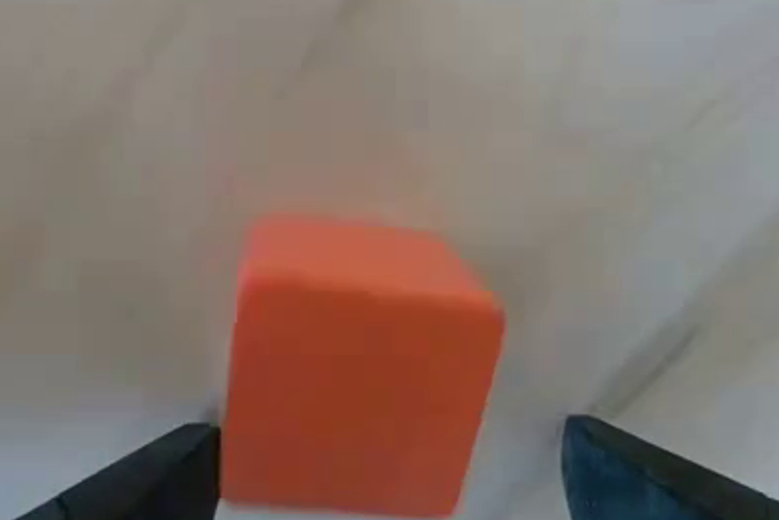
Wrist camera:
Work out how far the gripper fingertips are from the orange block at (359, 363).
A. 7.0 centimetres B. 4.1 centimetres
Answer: B
